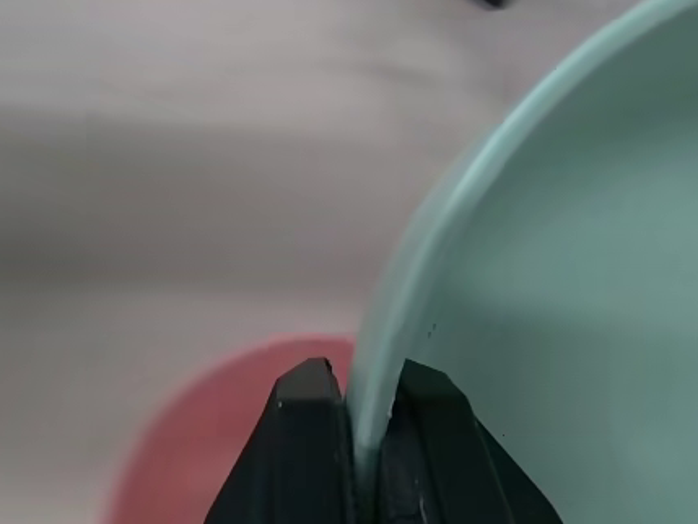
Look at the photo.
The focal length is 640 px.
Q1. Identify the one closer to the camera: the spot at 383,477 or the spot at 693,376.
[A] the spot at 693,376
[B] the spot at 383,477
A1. B

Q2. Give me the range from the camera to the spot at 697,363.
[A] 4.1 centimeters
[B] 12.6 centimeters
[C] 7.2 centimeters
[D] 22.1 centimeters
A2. B

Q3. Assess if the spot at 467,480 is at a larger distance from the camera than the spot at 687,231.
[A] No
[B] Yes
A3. A

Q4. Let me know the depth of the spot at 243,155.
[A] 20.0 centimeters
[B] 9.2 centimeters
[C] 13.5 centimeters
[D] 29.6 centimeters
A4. D

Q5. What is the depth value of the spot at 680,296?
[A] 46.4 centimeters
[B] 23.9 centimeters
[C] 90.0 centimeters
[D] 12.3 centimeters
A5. D

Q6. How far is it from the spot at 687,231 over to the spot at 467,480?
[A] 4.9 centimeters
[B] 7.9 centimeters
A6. B

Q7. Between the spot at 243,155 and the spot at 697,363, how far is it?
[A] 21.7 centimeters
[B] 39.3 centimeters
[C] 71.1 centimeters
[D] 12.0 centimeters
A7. A

